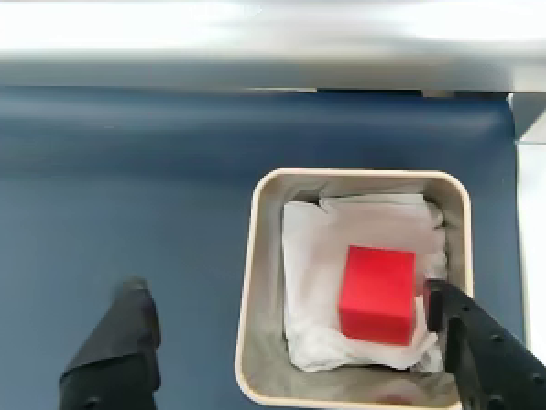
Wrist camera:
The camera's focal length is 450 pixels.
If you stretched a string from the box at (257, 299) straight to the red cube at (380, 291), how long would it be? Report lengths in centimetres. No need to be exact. Approx. 4 centimetres
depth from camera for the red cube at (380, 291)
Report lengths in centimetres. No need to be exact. Approx. 16 centimetres
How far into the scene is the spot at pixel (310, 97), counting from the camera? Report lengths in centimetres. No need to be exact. Approx. 25 centimetres
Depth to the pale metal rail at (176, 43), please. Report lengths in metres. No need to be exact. Approx. 0.17 metres
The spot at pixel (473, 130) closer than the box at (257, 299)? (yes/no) No
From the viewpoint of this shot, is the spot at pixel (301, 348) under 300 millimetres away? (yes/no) Yes
